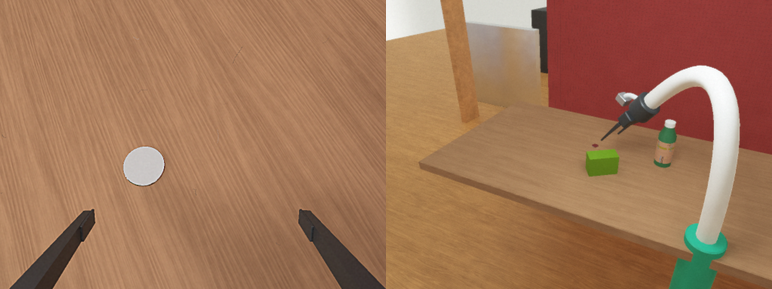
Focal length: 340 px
1. How far from the camera would you say the coin at pixel x=143, y=166 is in cm?
About 18.2 centimetres
2. How far from the camera would you say pixel x=16, y=97 is in cm?
About 20.8 centimetres
3. How far from the camera would you say pixel x=154, y=174 is in cm?
About 18.0 centimetres
4. How far from the camera would you say pixel x=309, y=15 is in cm?
About 22.2 centimetres
5. How far from the camera would you say pixel x=380, y=259 is in cm?
About 15.9 centimetres
6. How far from the camera would you say pixel x=376, y=155 is in cm?
About 18.0 centimetres
7. Not the pixel distance, the real one: how far is the coin at pixel x=143, y=166 from pixel x=380, y=259 in cm?
About 12.4 centimetres
8. Please give distance of pixel x=154, y=174 from pixel x=16, y=97. Report lengths in cm.
About 10.3 centimetres
